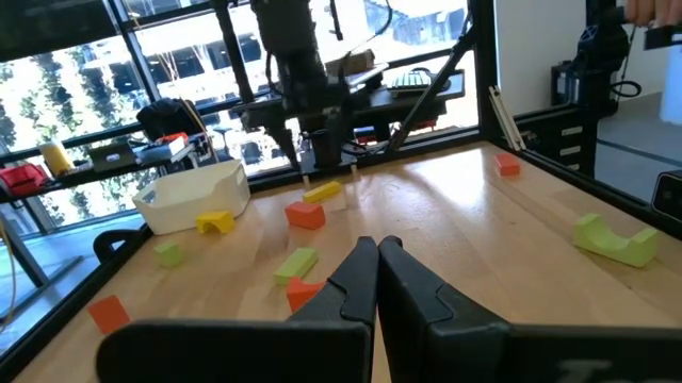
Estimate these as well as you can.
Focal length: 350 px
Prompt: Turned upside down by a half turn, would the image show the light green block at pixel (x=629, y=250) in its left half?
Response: yes

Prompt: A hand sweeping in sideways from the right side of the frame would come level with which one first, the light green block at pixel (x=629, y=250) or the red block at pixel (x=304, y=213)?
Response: the light green block

